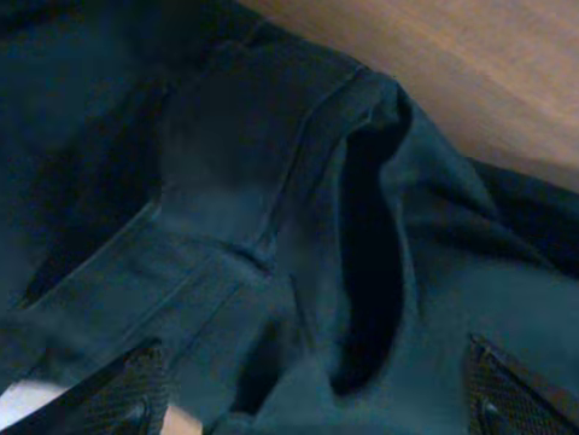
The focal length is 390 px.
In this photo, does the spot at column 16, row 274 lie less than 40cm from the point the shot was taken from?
yes
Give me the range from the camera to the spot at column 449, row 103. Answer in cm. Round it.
25cm
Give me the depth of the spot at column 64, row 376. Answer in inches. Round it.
10in
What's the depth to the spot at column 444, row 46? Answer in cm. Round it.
25cm
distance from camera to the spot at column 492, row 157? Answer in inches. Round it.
10in
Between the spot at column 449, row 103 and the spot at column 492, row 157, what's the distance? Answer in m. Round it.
0.05m
